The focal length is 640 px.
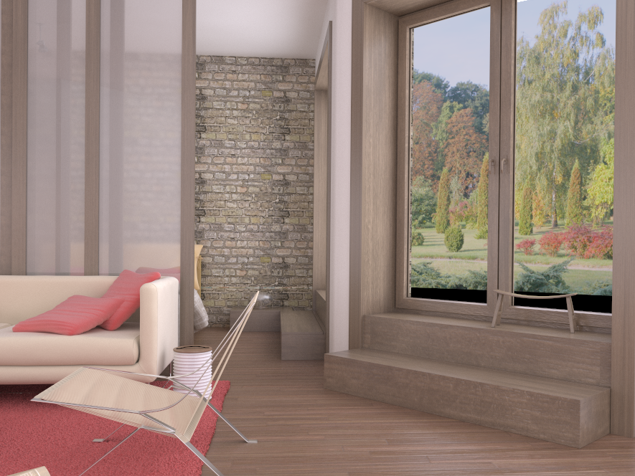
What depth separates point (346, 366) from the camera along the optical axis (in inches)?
166

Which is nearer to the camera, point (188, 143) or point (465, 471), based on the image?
point (465, 471)

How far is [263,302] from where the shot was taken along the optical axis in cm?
738

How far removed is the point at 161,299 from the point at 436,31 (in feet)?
8.98

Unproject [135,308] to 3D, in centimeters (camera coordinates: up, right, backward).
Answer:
(-46, -117, -413)

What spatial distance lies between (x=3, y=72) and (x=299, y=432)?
3.51 metres

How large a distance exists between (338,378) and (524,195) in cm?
173

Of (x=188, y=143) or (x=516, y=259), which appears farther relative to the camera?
(x=188, y=143)

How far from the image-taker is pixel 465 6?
14.7 ft

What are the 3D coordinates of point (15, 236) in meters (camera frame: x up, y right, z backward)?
(0.01, -2.24, -4.77)

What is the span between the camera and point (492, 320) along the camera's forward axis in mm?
3992

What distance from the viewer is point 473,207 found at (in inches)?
174

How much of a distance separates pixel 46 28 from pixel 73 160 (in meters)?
1.00

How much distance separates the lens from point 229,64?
25.2 feet

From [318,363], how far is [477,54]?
2.71 m

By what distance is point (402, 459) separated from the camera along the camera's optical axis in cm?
292

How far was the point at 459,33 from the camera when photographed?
4.53 meters

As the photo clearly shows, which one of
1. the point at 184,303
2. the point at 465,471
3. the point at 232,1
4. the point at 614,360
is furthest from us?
the point at 232,1

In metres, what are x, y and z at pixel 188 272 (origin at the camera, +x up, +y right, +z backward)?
(-0.26, -0.97, -4.81)

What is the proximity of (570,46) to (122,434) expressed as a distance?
11.3 ft

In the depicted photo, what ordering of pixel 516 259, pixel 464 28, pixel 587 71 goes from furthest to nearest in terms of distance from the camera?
pixel 464 28 → pixel 516 259 → pixel 587 71

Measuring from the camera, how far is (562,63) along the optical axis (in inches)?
157

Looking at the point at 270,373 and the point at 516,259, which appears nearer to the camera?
the point at 516,259
